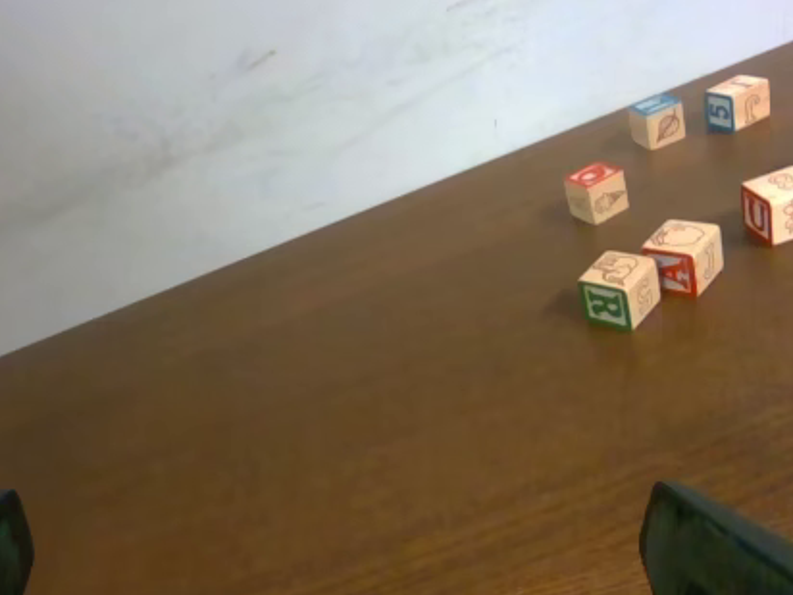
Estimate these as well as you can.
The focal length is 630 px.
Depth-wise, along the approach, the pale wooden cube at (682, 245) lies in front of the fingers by two hundred forty-nine millimetres.
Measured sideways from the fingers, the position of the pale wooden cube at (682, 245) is one hundred eighty-eight millimetres right.
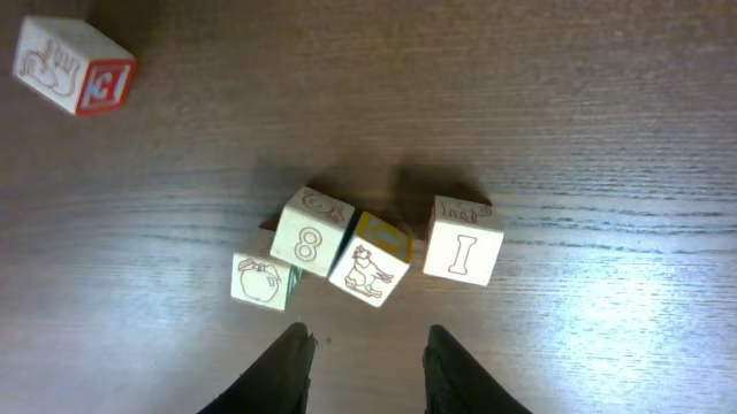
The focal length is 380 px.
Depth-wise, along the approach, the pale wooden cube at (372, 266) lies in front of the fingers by seventy-eight millimetres.
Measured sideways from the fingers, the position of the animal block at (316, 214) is twenty-four millimetres left.
